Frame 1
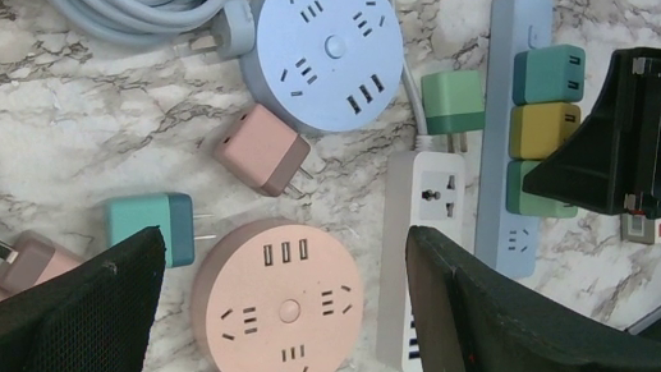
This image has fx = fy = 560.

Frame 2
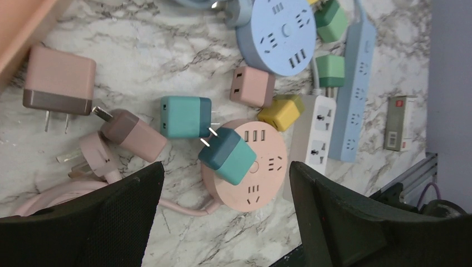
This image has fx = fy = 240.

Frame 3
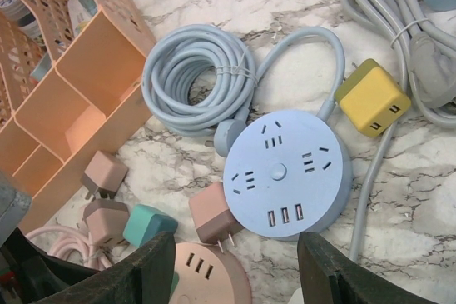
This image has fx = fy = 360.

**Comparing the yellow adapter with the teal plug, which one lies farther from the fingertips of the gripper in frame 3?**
teal plug

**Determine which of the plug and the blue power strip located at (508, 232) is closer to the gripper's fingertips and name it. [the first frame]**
plug

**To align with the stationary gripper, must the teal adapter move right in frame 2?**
yes

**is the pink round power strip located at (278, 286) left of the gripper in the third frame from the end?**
yes

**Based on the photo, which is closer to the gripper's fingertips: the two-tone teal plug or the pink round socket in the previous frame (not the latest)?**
two-tone teal plug

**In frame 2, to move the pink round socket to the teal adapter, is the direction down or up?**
up

